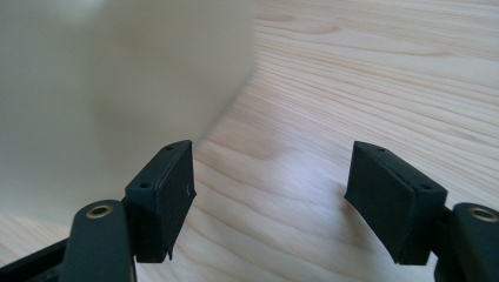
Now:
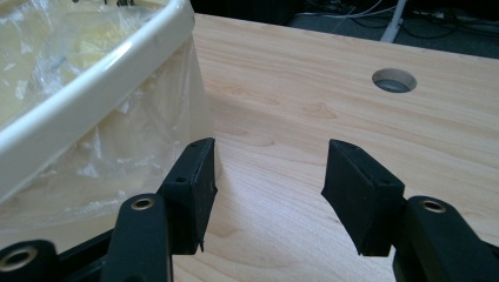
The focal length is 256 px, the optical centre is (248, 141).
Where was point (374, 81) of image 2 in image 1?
out of view
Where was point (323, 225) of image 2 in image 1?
[441, 142]
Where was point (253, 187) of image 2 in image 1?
[310, 88]
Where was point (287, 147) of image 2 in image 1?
[361, 33]
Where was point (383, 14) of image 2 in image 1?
out of view
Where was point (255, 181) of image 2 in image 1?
[313, 79]
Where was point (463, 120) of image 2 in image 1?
out of view
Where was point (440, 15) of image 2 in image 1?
out of view
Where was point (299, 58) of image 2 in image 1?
out of view
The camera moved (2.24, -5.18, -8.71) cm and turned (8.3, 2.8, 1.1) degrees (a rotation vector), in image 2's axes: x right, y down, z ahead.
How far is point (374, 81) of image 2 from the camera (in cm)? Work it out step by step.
Match in image 1: out of view, so can't triangulate
Estimated depth ≈ 32.8 cm
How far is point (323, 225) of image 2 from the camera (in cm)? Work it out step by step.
Match in image 1: (441, 142)
Lens distortion: small
Corrected for the turn = (441, 142) rotated by (-8.3, -2.8, -1.1) degrees = (424, 175)
Disparity in x = 424 − 323 = 101 px
Pixels from centre = 424 − 248 = 176 px
Depth = (focal length × move right − pixels from centre × move ahead) / disparity = (256 × 2.24 − 176 × (-8.71)) / 101 = (573.44 − (-1532.96)) / 101 = 2106.4 / 101 = 20.9 cm
